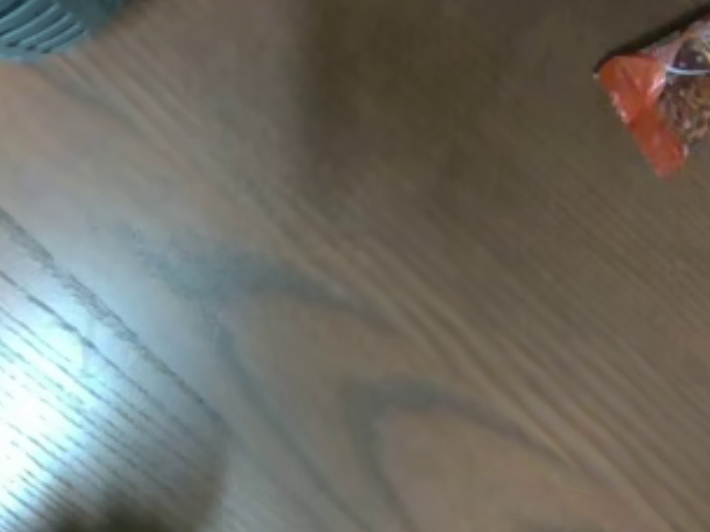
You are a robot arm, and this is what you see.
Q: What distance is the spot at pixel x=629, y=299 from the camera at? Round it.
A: 0.36m
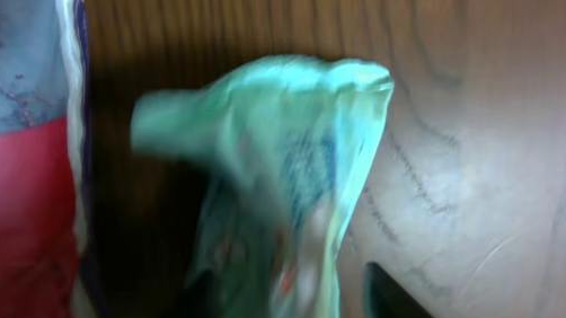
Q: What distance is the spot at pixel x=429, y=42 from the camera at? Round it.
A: 0.13m
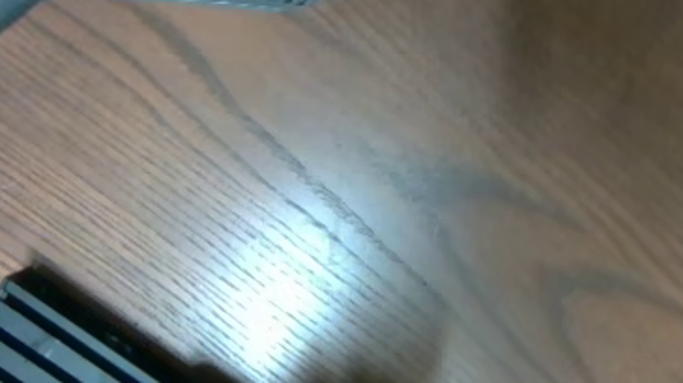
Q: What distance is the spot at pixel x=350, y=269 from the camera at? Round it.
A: 0.34m
